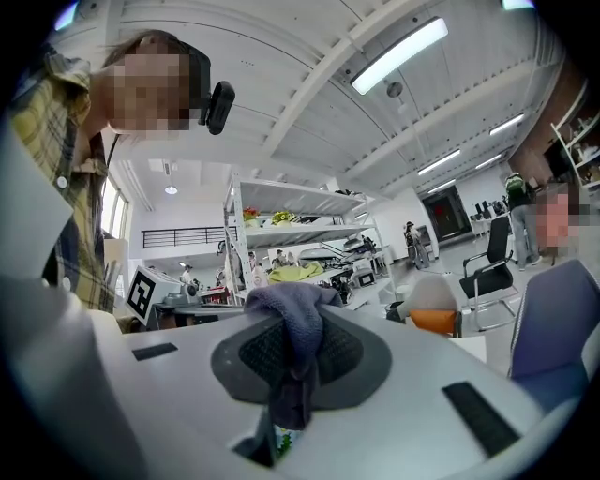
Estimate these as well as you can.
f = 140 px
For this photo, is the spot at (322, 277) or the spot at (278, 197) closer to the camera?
the spot at (322, 277)
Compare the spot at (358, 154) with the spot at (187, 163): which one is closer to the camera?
the spot at (358, 154)
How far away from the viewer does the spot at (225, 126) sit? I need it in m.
about 1.38 m
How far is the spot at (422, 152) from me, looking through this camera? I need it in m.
about 2.31 m
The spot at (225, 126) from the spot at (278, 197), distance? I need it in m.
about 1.23 m
